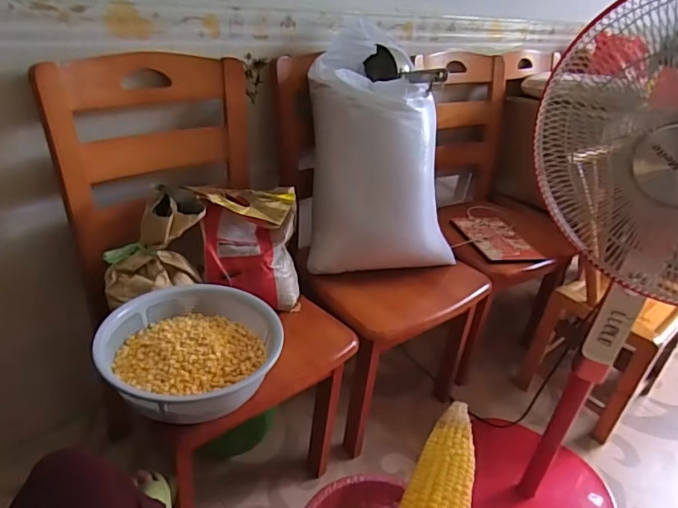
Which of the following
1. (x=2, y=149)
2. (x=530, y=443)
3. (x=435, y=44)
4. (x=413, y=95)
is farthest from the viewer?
(x=435, y=44)

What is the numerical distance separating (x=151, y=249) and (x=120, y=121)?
0.821ft

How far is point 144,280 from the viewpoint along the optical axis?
0.934m

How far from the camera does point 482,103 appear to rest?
159.1 centimetres

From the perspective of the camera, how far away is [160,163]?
0.996 meters

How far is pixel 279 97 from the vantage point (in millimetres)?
1123

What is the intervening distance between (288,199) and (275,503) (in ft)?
2.217

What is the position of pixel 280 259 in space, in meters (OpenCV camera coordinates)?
(-0.123, 0.011, 1.057)

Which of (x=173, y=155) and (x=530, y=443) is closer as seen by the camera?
(x=173, y=155)

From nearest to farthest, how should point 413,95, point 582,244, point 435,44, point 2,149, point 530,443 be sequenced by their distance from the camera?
point 582,244, point 2,149, point 413,95, point 530,443, point 435,44

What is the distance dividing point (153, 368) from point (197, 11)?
0.682m

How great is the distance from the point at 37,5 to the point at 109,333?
0.540 metres

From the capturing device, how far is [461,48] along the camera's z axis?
150.6cm

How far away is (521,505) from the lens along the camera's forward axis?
114.3 centimetres

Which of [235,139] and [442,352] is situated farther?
[442,352]

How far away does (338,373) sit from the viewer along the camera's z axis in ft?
3.451

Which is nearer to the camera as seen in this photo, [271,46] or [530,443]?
[271,46]

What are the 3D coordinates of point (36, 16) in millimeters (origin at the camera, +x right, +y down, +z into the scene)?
(-491, -386, 822)

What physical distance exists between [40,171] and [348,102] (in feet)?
2.124

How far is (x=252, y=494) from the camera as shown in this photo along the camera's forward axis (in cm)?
113.7

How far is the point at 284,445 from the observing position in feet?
4.133

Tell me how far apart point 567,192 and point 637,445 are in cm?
95.2

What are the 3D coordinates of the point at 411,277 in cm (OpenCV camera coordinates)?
(18.1, 5.9, 126.7)
